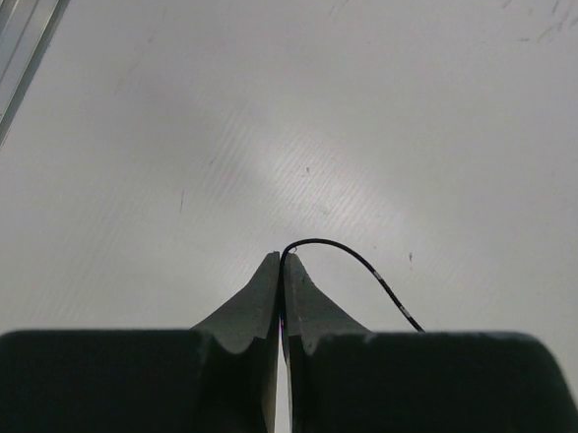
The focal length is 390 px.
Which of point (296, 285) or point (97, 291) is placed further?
point (97, 291)

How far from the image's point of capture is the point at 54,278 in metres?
0.282

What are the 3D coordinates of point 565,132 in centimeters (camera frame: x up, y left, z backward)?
(6.5, -21.3, -30.5)

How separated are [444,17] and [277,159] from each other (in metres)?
0.149

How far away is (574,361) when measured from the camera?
389 millimetres

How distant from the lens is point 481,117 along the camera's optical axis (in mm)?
291

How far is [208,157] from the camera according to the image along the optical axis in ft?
0.887

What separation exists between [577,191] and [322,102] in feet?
0.751

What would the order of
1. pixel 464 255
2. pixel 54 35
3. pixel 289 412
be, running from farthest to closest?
1. pixel 464 255
2. pixel 54 35
3. pixel 289 412

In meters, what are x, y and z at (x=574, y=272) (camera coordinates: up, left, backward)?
(-0.049, -0.254, -0.352)

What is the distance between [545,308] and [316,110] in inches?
11.11

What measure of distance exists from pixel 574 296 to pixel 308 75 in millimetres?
316

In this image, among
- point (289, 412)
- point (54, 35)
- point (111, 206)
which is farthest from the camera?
point (111, 206)

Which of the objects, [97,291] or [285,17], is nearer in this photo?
[285,17]

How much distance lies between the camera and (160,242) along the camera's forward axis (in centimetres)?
28.4

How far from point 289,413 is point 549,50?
0.325 m

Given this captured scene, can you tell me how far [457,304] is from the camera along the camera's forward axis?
342 mm

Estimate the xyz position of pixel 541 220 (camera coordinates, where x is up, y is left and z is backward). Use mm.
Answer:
(-4, -209, -328)

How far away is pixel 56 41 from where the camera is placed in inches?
9.31

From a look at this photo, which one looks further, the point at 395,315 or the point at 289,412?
the point at 395,315

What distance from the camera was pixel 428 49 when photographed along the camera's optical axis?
270 millimetres

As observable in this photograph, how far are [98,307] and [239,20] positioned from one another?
0.231m

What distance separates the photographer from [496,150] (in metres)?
0.302
